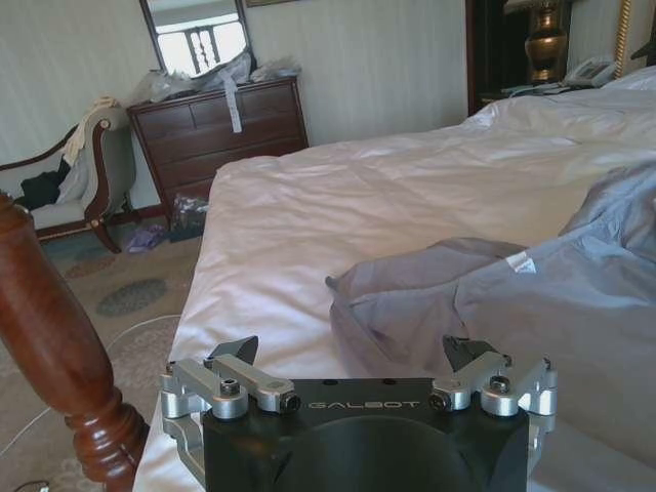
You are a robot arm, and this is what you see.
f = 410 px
In camera coordinates, the shirt at pixel <532, 306> has a depth of 0.5 metres.
The estimated depth of point <85, 119> from the camera is 2.5 metres.
From the lens, point <452, 87> is about 3.6 metres away.
Measured from the camera, point <134, 78> sits behind point <38, 442> by 1.8 metres.
As the crow flies, point <85, 119> to the shirt at pixel <532, 306> is 2.8 metres.
The 3D distance between point <400, 120> and point <38, 442> comes to 3.3 metres.
